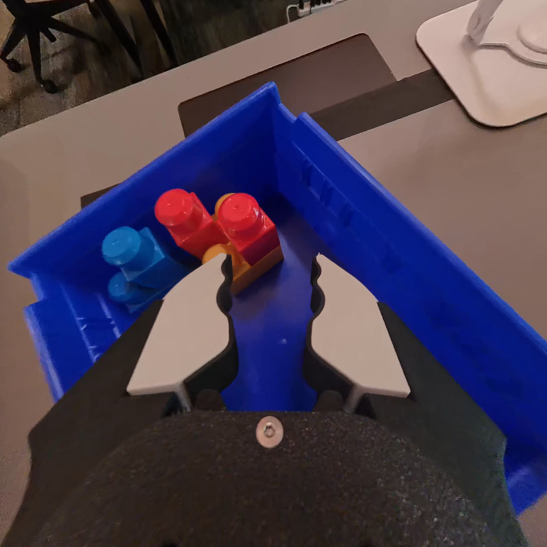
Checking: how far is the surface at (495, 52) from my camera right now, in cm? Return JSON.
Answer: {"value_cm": 25.1}
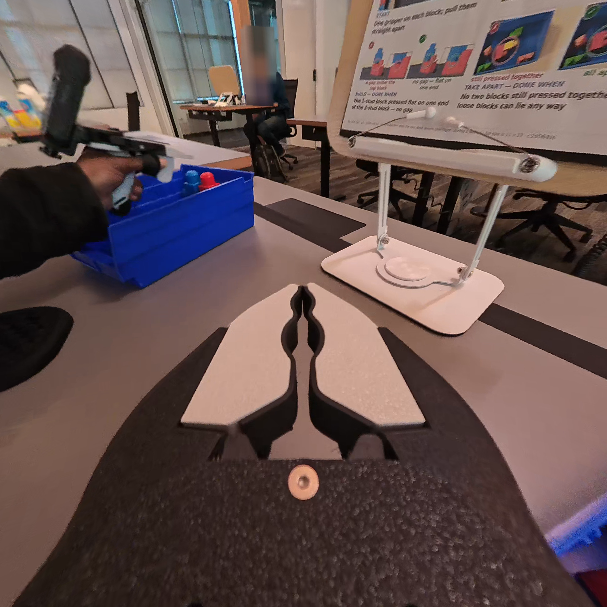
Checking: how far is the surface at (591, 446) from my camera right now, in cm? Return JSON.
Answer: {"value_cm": 19.8}
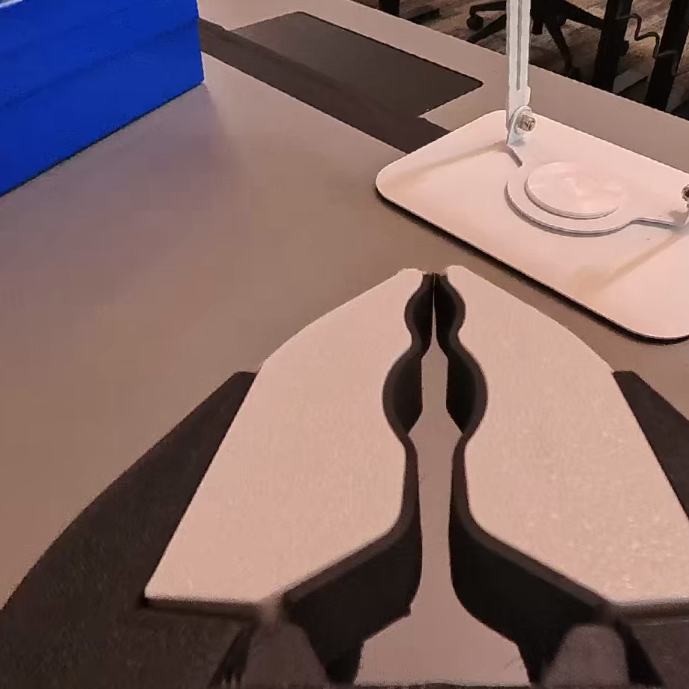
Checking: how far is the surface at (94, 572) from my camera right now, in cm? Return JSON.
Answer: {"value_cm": 7.3}
